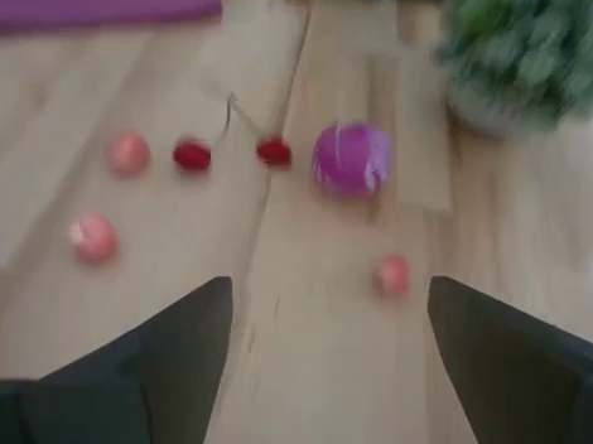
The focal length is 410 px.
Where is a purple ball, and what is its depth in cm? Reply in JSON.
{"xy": [353, 159], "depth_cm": 27.1}
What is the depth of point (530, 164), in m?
0.341
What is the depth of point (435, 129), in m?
0.351
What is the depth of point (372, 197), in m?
0.302
